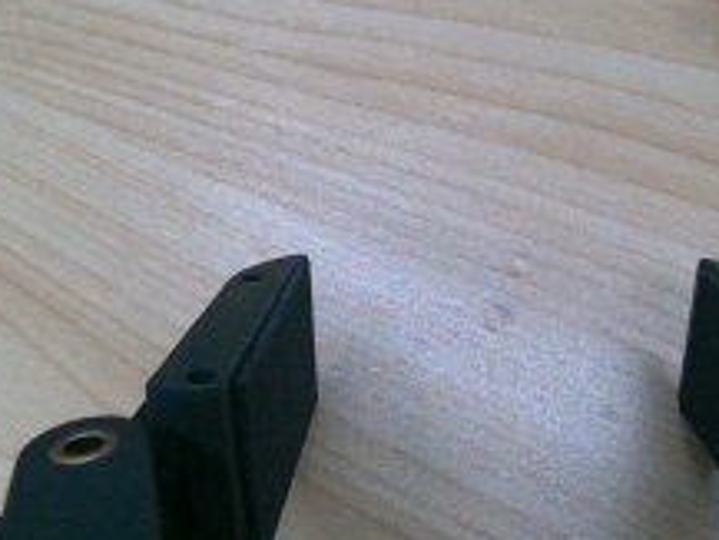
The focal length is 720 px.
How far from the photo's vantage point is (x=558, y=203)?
0.126 m

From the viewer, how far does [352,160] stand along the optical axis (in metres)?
0.135

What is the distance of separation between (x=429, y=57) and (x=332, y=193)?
0.123ft

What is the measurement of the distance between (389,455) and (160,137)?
75 mm

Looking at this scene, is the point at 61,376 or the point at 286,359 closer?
the point at 286,359

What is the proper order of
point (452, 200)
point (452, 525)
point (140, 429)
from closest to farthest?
1. point (140, 429)
2. point (452, 525)
3. point (452, 200)

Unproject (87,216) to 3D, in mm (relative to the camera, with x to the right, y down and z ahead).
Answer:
(-47, -9, 134)

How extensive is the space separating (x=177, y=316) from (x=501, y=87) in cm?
7.4

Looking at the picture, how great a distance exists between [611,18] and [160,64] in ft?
0.305

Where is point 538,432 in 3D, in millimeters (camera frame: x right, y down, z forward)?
(27, 25, 107)

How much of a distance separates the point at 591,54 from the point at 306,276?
8.4 centimetres

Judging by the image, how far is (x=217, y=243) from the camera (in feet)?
0.421

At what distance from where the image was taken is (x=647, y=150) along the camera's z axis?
130 mm

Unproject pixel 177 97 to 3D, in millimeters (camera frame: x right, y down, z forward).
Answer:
(-35, -33, 146)

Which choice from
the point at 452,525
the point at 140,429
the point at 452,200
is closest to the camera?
the point at 140,429

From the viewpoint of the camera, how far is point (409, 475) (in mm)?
105

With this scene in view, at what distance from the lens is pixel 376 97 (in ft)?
0.464

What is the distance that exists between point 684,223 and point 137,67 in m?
0.110

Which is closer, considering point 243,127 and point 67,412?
point 67,412

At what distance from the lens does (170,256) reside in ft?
0.420

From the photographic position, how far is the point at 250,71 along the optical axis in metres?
0.147

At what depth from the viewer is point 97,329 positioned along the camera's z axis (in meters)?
0.123
